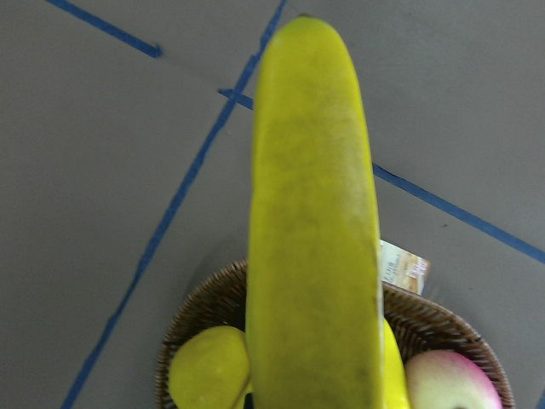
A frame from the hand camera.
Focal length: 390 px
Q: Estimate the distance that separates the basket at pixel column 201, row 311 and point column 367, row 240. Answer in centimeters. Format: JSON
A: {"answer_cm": 26.2}
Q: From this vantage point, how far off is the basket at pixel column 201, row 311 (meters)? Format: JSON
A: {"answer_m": 0.358}
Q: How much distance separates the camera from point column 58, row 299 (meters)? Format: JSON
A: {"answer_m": 0.396}
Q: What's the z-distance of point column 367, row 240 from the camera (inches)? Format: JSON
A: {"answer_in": 5.1}
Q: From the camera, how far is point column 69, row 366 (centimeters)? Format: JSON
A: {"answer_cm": 39.2}
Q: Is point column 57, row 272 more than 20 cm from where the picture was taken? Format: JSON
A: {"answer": true}
